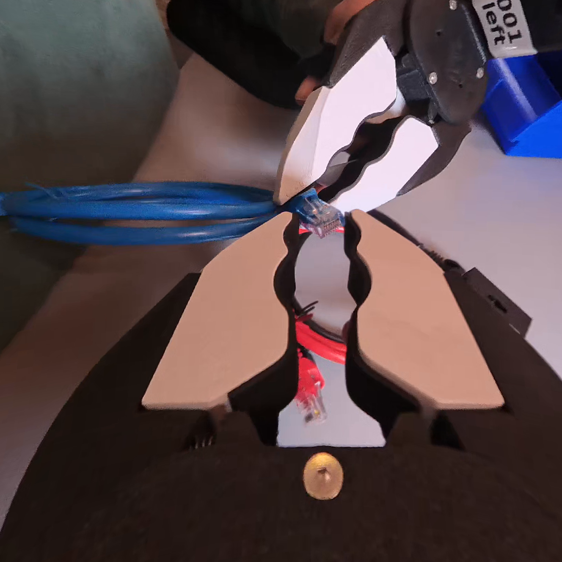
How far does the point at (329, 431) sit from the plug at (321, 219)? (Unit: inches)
5.2 in.
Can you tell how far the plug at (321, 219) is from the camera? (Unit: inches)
5.5 in.
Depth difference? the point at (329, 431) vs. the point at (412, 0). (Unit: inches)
2.6 in.
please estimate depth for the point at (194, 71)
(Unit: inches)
11.9 in.
